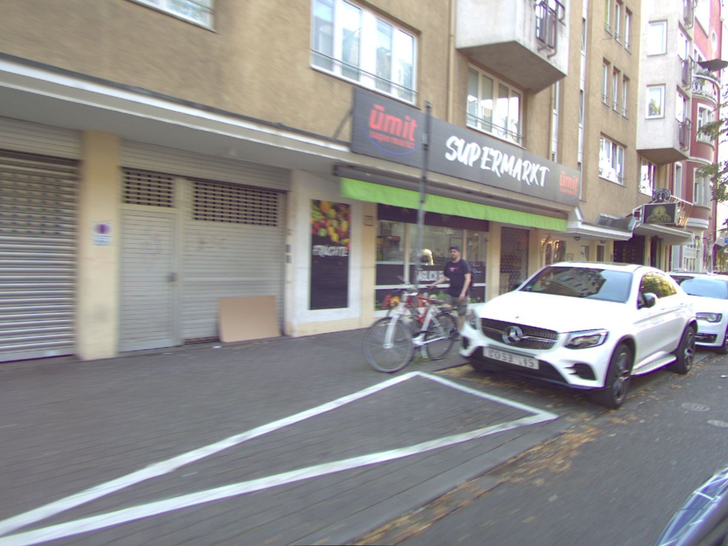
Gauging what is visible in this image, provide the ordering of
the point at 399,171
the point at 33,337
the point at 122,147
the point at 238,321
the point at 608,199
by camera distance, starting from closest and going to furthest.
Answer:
1. the point at 33,337
2. the point at 122,147
3. the point at 238,321
4. the point at 399,171
5. the point at 608,199

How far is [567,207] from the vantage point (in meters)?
13.2

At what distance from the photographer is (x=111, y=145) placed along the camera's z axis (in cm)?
604

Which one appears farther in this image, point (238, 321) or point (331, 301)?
point (331, 301)

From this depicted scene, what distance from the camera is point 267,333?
8.14 meters

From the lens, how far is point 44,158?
5819 millimetres

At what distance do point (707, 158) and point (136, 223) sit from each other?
105ft

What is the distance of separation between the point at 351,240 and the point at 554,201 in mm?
6605

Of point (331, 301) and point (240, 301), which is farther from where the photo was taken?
point (331, 301)

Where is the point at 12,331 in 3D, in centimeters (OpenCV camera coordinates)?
(-457, 74, 568)

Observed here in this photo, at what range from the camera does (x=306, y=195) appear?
830 centimetres

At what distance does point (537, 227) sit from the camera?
14.7 metres

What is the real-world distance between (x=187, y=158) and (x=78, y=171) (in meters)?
1.51

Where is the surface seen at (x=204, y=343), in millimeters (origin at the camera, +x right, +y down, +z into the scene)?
(-2602, 1103, 7270)

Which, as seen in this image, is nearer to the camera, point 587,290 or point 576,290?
point 576,290

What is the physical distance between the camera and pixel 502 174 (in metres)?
10.4

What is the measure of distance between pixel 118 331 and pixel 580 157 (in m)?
16.2

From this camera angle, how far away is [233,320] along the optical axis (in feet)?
25.5

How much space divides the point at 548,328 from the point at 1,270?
6.74 m

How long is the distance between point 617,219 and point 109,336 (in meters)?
17.5

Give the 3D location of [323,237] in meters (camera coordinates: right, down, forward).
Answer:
(-0.79, -0.65, 8.58)

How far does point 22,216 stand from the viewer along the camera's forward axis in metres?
5.70

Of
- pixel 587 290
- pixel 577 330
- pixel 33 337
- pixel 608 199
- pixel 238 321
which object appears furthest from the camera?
pixel 608 199
